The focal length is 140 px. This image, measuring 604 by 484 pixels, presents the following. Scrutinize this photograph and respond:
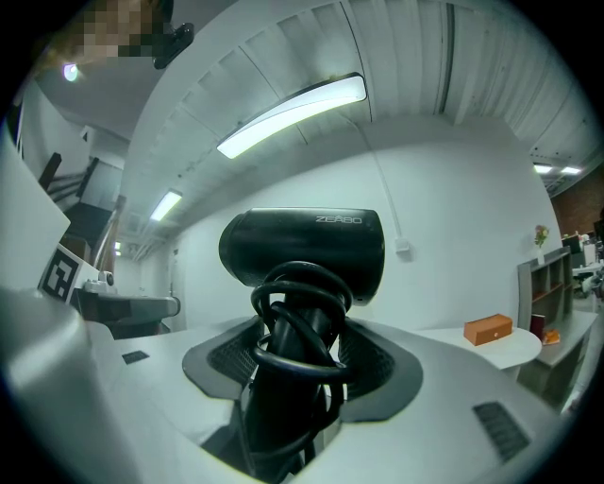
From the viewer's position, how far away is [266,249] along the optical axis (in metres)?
0.102

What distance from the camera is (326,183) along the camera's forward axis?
1.179 m

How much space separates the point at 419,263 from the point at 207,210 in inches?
102.16

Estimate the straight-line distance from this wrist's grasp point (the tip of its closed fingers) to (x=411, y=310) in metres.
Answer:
1.030

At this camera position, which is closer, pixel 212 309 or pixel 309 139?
pixel 309 139

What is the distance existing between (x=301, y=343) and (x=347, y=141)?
157.4 centimetres

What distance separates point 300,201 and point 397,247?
0.861m

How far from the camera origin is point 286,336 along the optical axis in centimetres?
7.2

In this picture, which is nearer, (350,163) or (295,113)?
(295,113)

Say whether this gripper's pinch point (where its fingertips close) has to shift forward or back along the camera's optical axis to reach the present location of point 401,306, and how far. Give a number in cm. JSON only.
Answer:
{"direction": "forward", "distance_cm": 67.1}

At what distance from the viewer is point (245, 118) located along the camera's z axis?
99.6 cm

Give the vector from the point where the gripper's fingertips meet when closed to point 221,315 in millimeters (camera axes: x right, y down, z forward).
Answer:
(-928, 770, 1308)

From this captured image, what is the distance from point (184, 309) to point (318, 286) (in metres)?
2.786

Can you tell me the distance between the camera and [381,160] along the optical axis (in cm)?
100.6

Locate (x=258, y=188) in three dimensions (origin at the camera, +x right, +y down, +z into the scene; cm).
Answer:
(-50.3, -62.4, 151.9)

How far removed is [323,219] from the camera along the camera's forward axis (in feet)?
0.332

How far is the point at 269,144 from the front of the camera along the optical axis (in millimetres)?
1328

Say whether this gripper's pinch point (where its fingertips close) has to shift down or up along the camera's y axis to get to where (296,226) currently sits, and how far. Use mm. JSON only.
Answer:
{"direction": "up", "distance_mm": 65}

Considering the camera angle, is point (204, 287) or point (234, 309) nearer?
point (234, 309)

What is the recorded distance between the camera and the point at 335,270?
94mm

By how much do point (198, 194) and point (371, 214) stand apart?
2548 mm

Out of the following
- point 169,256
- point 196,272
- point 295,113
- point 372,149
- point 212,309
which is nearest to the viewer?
point 295,113

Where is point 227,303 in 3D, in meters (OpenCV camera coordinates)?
(-0.818, 0.661, 1.396)

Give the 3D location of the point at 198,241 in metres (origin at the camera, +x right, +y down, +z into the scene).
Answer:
(-1.565, -0.033, 1.876)

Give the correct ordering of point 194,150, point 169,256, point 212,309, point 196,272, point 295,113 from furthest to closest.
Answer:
point 169,256 → point 196,272 → point 212,309 → point 194,150 → point 295,113

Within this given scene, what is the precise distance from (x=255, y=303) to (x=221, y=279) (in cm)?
172.5

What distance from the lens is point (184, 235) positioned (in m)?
2.148
